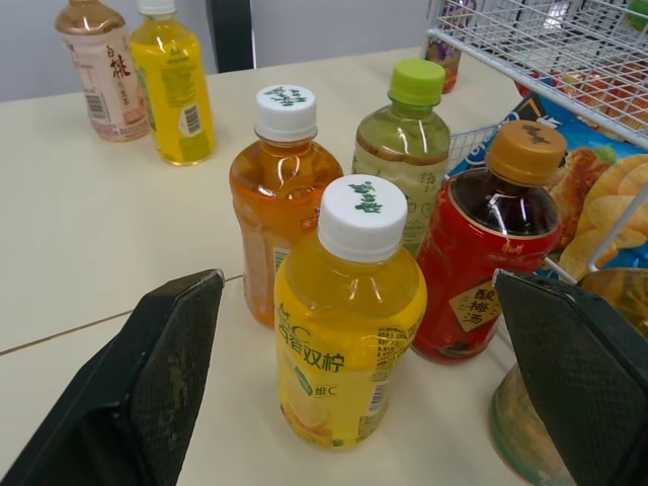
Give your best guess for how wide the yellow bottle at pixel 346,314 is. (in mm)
~60 mm
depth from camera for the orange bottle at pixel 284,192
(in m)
~0.202 m
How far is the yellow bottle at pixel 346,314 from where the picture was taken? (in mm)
~146 mm
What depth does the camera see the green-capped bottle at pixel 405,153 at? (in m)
~0.235 m
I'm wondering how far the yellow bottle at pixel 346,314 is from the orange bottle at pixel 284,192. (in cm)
~8.1 cm
